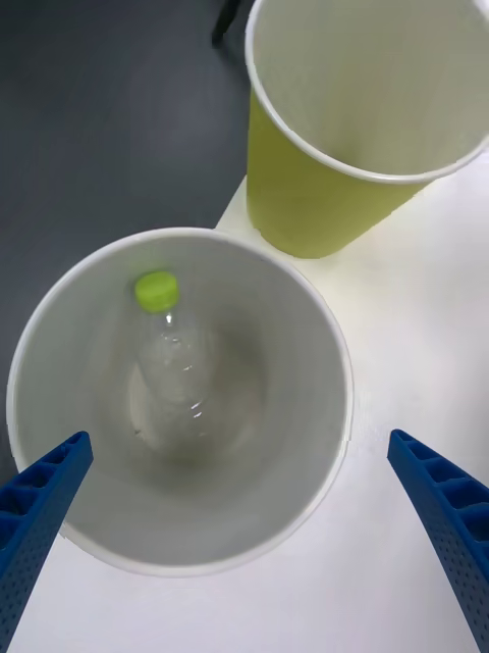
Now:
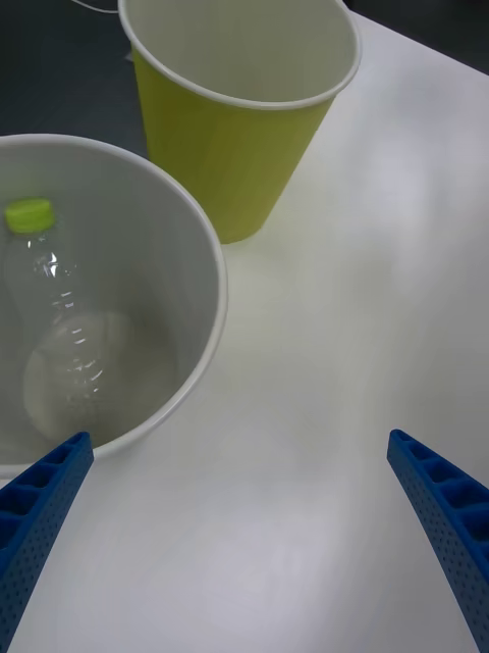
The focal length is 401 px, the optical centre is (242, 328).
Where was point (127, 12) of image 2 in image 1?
[254, 58]
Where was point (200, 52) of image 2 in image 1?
[313, 62]
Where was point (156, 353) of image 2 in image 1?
[247, 379]
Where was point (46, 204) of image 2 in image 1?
[172, 283]
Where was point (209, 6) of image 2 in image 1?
[332, 16]
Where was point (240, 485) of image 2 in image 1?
hidden
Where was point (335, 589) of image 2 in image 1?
[395, 600]
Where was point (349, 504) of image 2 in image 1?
[416, 527]
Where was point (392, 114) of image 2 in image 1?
out of view
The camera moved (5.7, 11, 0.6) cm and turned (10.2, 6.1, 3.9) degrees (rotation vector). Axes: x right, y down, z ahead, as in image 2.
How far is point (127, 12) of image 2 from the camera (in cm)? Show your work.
In image 1: (254, 58)
Lens distortion: small
Without the rotation = (254, 58) rotated by (-10.2, -6.1, -3.9) degrees = (198, 152)
Disparity in y = 152 - 12 = 140 px
Pixels from centre = 152 - 328 = -176 px
Depth = (focal length * move down - pixels from centre * move ahead) / disparity = (401 * 11 - (-176) * 0.6) / 140 = (4411 - (-105.6)) / 140 = 4516.6 / 140 = 32.3 cm
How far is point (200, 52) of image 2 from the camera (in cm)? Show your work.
In image 1: (313, 62)
Lens distortion: small
Without the rotation = (313, 62) rotated by (-10.2, -6.1, -3.9) degrees = (251, 155)
Disparity in y = 155 - 52 = 103 px
Pixels from centre = 155 - 328 = -173 px
Depth = (focal length * move down - pixels from centre * move ahead) / disparity = (401 * 11 - (-173) * 0.6) / 103 = (4411 - (-103.8)) / 103 = 4514.8 / 103 = 43.8 cm
